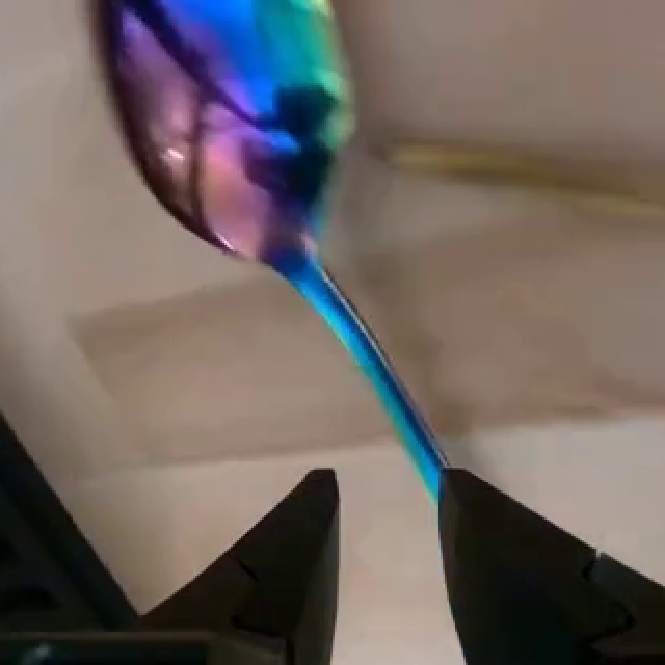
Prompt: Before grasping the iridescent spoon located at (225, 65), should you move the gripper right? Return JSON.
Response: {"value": false}

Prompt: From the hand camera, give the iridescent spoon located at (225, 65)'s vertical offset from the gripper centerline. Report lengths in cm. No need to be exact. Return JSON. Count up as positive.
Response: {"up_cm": 7}

